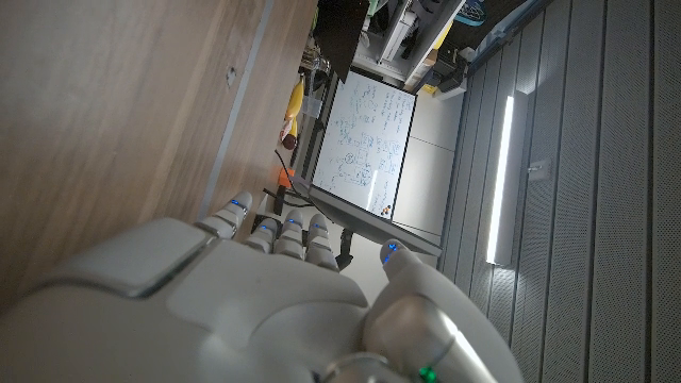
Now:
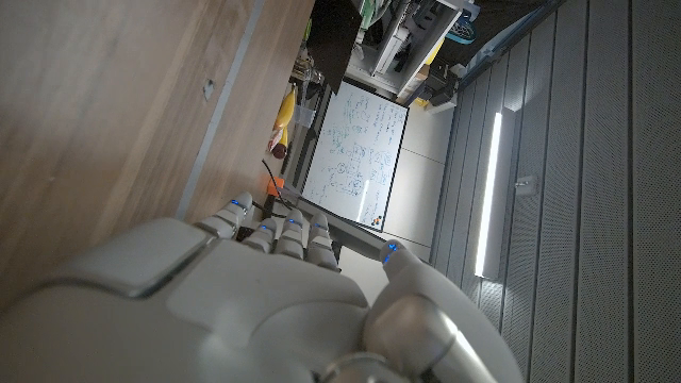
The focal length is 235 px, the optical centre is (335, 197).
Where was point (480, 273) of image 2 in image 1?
[492, 260]
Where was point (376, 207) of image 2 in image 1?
[385, 197]
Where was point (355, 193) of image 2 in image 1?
[364, 183]
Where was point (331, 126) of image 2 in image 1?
[338, 116]
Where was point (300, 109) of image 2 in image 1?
[308, 99]
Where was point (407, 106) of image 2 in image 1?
[414, 94]
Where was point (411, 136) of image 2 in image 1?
[419, 124]
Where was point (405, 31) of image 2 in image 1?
[412, 15]
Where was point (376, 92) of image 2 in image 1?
[383, 80]
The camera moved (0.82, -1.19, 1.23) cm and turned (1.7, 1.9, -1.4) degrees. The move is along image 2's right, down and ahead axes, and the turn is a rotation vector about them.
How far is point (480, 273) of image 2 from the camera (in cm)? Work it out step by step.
Match in image 1: (492, 260)
Lens distortion: small
Corrected for the turn = (492, 260) rotated by (-1.7, -1.9, 1.4) degrees = (481, 270)
Parallax in y = 270 − 273 = -3 px, too small to triangulate
Depth by eye ≈ 161.7 cm
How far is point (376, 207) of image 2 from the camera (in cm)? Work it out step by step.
Match in image 1: (385, 197)
Lens distortion: small
Corrected for the turn = (385, 197) rotated by (-1.7, -1.9, 1.4) degrees = (377, 205)
Parallax in y = 205 − 207 = -2 px, too small to triangulate
Depth by eye ≈ 208.1 cm
